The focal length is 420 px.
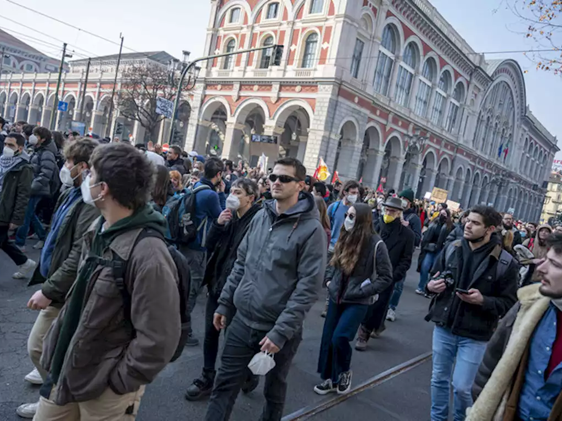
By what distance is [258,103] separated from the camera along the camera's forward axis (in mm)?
28037

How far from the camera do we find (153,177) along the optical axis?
2.06m

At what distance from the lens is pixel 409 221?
27.3 ft

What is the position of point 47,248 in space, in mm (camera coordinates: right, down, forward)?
(-1761, 284, 3052)

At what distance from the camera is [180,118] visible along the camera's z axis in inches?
1477

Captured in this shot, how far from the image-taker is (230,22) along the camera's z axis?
98.9 ft

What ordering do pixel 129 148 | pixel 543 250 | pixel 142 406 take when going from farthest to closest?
pixel 543 250
pixel 142 406
pixel 129 148

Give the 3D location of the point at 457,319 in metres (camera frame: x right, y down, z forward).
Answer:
(1.45, 0.90, 3.55)

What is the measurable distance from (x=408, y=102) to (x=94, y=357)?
34.4 metres

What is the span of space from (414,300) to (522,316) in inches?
298

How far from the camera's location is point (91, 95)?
144 feet

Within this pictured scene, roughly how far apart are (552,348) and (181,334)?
1854 millimetres

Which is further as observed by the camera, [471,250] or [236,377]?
[471,250]

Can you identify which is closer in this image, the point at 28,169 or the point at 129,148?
the point at 129,148

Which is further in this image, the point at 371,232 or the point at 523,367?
the point at 371,232

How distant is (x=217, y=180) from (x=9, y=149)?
301cm

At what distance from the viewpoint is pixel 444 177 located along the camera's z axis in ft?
142

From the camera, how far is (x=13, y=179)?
16.5 ft

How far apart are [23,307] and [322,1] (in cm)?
2566

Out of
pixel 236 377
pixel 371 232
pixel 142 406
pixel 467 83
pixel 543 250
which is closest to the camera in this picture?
pixel 236 377

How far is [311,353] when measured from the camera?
5276 millimetres

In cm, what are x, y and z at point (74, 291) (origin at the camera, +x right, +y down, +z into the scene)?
(-97, 38, 191)

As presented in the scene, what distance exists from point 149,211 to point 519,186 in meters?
72.9
